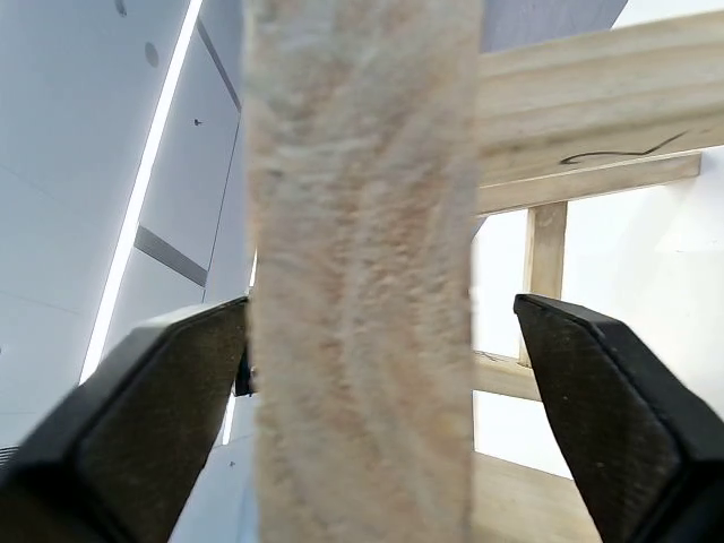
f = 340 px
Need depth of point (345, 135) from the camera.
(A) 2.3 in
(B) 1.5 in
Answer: (A) 2.3 in
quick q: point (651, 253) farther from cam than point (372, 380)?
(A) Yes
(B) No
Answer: (A) Yes
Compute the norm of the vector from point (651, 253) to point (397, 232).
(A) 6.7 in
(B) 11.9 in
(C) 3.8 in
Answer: (B) 11.9 in
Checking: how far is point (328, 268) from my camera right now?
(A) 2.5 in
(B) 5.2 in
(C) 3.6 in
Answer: (A) 2.5 in
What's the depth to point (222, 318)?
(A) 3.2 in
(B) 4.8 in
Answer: (A) 3.2 in
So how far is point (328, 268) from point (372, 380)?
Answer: 0.9 in
